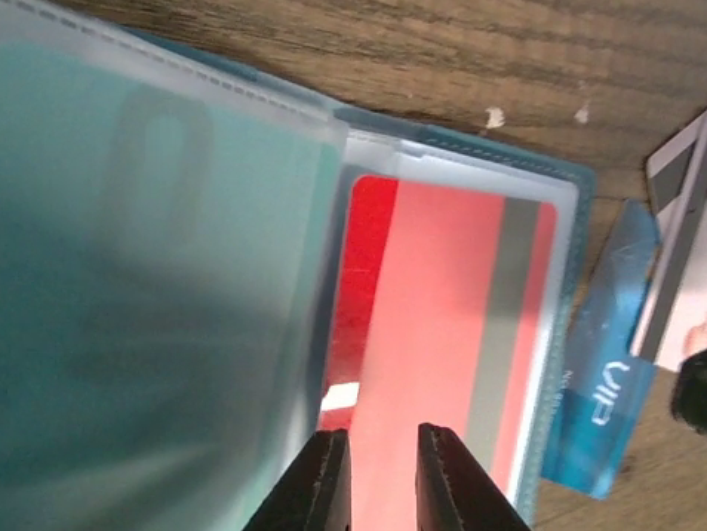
(1) Point (322, 20) is how far from the camera? No need to be exact. Reply in plain English.
Solution: Point (322, 20) sits about 4 inches away.
(2) What's the depth of point (562, 260) in this frame? No need to be exact. Reply in plain English.
Solution: Around 5 inches.
(3) In this picture, how far from the camera is point (248, 71)? No need to be exact. Reply in plain English.
Solution: 4 inches, roughly.
(4) Point (603, 341) — depth? No need to be exact. Reply in plain English.
Solution: 7 inches, roughly.
(5) Need depth of point (157, 174) from the camera. No need to be exact. Reply in plain English.
Solution: Maybe 3 inches.
(6) Report the point-to-point distance between point (322, 20) and point (562, 260). No need to be exact. Reply in plain English.
Solution: Approximately 3 inches.
(7) Please tell me the depth of point (310, 464) as seen from the camera. No need to be exact. Reply in plain English.
Solution: It's roughly 3 inches from the lens.
